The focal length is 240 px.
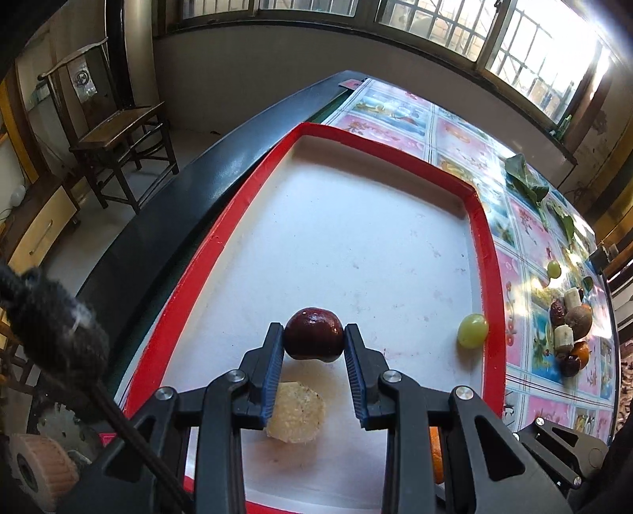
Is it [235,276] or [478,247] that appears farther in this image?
[478,247]

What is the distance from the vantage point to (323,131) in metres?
0.218

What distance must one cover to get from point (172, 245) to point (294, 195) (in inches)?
4.11

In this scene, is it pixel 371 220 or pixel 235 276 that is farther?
pixel 371 220

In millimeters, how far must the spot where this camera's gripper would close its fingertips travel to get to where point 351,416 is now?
55

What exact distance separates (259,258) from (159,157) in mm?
1532

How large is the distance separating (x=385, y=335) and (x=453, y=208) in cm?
16.6

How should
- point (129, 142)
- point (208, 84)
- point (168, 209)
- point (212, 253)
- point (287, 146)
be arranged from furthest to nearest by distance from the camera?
point (208, 84)
point (129, 142)
point (287, 146)
point (168, 209)
point (212, 253)

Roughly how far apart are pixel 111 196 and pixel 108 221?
18.1cm

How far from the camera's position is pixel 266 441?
104 mm

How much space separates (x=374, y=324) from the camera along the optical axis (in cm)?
14.8

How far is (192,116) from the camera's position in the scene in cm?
133.3

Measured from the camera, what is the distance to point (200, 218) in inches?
6.64

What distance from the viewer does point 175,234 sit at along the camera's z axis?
0.521 feet

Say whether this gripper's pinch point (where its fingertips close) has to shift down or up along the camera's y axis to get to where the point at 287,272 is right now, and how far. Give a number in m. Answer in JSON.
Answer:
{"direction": "up", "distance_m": 0.031}

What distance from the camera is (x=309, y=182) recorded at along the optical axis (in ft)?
0.675

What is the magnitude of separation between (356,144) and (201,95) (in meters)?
1.586

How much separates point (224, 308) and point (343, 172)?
0.164 metres

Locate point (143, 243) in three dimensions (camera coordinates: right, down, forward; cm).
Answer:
(-12.9, -1.8, 15.2)

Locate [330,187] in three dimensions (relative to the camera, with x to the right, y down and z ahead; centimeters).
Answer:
(1.5, -7.0, 20.6)

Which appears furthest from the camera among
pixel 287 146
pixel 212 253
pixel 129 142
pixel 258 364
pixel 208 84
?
pixel 208 84

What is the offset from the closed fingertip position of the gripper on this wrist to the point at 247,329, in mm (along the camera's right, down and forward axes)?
(-38, 1, 4)

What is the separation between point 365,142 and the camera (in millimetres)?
217

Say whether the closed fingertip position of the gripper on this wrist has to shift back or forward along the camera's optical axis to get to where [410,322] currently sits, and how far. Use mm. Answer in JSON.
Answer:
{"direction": "forward", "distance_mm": 22}

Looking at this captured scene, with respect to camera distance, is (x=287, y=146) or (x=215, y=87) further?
(x=215, y=87)

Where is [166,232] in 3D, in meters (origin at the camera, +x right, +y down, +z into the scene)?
(-0.111, -0.026, 0.159)

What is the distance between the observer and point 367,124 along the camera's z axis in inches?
11.71
